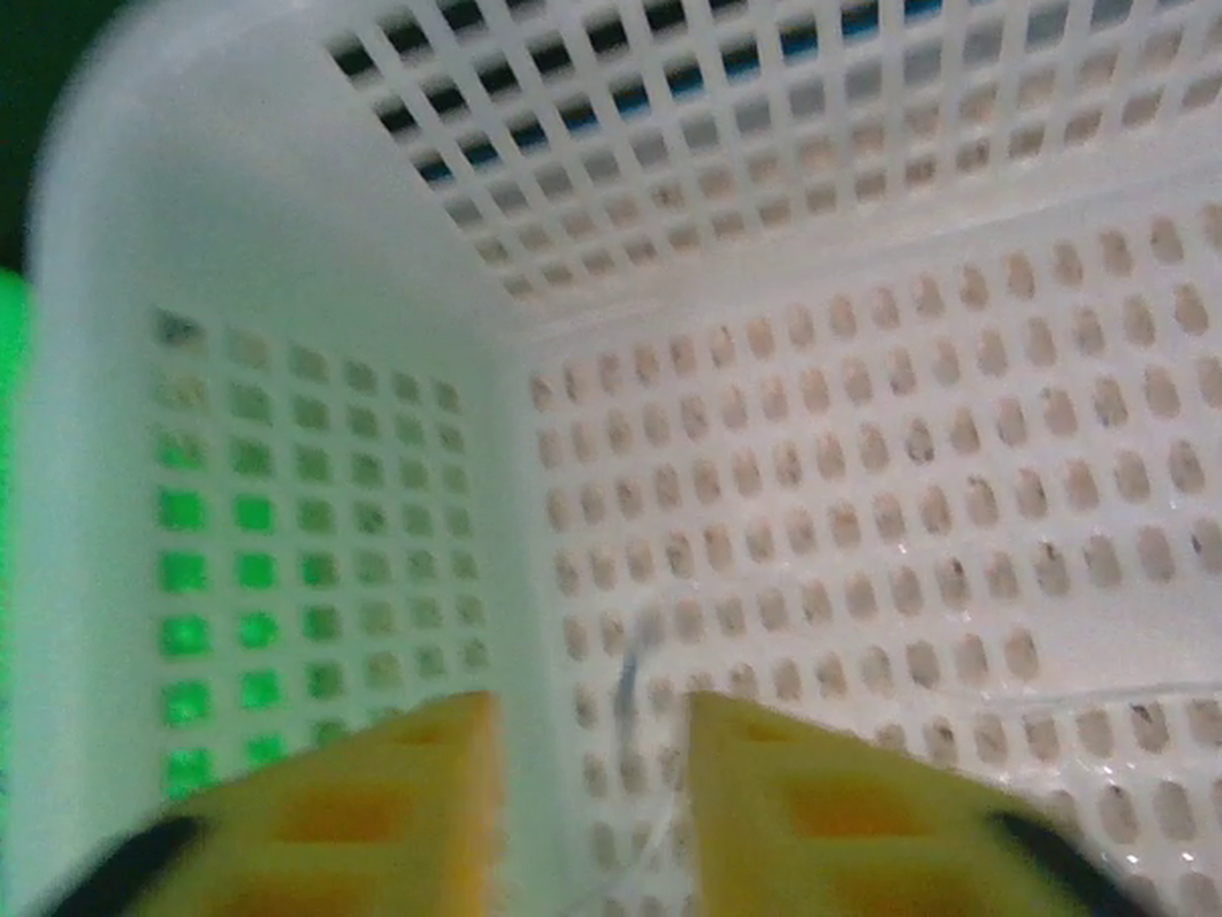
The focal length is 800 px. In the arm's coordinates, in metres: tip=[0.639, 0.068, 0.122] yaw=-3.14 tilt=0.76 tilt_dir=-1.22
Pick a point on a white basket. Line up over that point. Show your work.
White basket: at (980, 452)
Spot straight below the gripper: (713, 685)
Error right in the image ≈ 0.060 m
Error up in the image ≈ 0.048 m
Image right, in the arm's axes = (cos(yaw), sin(yaw)) = (cos(-3.14), sin(-3.14)) = (-1.000, -0.002)
Image up, in the arm's axes = (-sin(yaw), cos(yaw)) = (0.002, -1.000)
Move = error right × image right + error up × image up = 0.060 × (-1.000, -0.002) + 0.048 × (0.002, -1.000) = (-0.060, -0.048) m
Target = tip + move = (0.639, 0.068) + (-0.060, -0.048) = (0.579, 0.020) m
Length of the move = √((-0.060)² + (-0.048)²) = 0.077 m
Lined up to begin with (within 0.02 m)? 0.077 ≥ 0.02, so no
